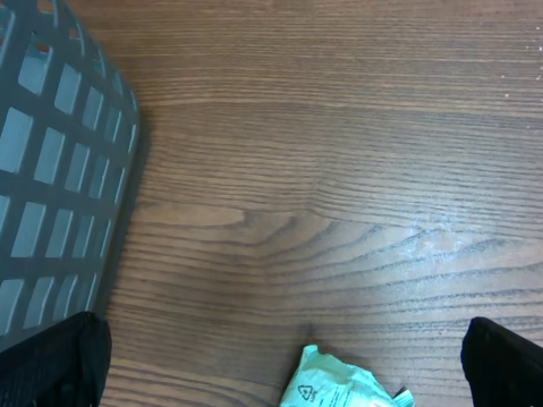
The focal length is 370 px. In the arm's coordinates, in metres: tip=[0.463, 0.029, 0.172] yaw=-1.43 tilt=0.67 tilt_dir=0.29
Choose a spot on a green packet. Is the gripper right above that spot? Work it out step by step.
Green packet: pixel (331, 383)
Spot straight below the gripper: (310, 298)
Gap right in the picture ≈ 0.014 m
Gap up in the picture ≈ -0.051 m
Picture right, in the arm's axes = (cos(yaw), sin(yaw)) = (cos(-1.43), sin(-1.43)) = (0.140, -0.990)
Picture up, in the arm's axes = (-sin(yaw), cos(yaw)) = (0.990, 0.140)
Move = gap right × picture right + gap up × picture up = 0.014 × (0.140, -0.990) + (-0.051) × (0.990, 0.140) = (-0.049, -0.021) m
Goal = tip + move = (0.463, 0.029) + (-0.049, -0.021) = (0.414, 0.008) m
Distance to move = √((-0.049)² + (-0.021)²) = 0.053 m
Lined up (within 0.02 m)? 0.053 ≥ 0.02, so no
